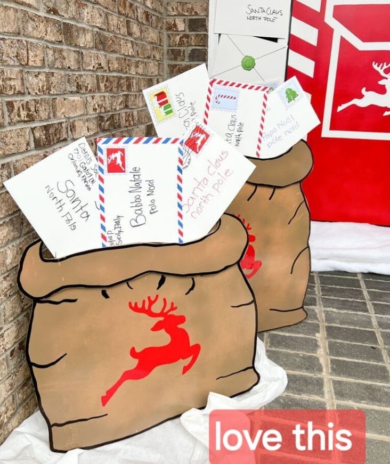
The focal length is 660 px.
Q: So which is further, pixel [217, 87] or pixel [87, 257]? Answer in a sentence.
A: It would be pixel [217, 87].
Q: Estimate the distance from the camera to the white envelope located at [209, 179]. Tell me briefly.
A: Depth: 2.52 m.
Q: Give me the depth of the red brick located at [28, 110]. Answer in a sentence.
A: Its depth is about 2.39 m.
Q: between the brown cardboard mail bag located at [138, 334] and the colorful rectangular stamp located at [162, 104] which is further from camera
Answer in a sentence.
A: The colorful rectangular stamp is farther.
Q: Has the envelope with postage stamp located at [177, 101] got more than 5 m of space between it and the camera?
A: No.
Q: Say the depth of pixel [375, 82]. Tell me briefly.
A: Approximately 3.93 m.
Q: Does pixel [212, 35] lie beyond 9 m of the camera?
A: No.
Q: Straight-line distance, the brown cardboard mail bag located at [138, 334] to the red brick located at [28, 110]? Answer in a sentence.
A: I'd say 0.91 m.
